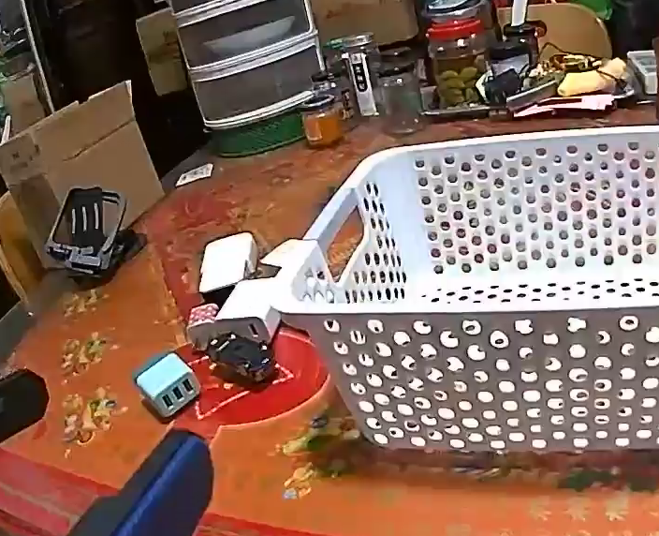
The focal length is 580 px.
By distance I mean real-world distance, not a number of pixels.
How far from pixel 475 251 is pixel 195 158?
766mm

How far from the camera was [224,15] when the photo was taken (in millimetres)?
895

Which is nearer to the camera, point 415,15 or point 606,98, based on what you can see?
point 606,98

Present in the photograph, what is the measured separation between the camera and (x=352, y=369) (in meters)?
0.30

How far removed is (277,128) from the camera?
97.3 centimetres

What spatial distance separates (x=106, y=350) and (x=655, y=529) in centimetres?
51.3

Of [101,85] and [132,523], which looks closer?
[132,523]

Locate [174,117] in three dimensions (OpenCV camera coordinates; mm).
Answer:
(-455, -419, 1567)

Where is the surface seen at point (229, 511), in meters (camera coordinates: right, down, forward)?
(-0.070, 0.154, 0.345)

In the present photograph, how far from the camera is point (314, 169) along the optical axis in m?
0.84

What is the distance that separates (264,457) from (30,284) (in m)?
0.68

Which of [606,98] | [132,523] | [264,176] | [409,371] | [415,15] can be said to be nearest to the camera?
[132,523]

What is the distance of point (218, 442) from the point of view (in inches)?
15.86

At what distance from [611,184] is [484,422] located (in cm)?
21.5

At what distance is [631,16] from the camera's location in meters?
1.14

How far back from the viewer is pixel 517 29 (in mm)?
918

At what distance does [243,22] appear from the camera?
2.981 ft

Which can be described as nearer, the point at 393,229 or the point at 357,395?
the point at 357,395

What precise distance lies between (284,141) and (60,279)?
0.44 m

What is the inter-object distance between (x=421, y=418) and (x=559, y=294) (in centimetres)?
17.1

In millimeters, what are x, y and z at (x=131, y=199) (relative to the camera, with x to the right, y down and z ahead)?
(-313, -104, 858)

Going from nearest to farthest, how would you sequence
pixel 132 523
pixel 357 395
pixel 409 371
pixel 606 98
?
pixel 132 523, pixel 409 371, pixel 357 395, pixel 606 98

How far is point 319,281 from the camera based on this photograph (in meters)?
0.33
